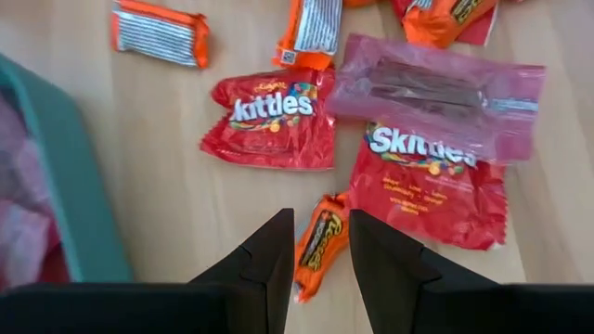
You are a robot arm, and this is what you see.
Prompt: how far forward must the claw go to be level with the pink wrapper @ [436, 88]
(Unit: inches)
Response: 3.3

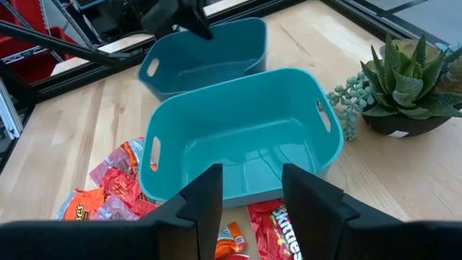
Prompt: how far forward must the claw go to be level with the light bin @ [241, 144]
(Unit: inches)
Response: 8.0

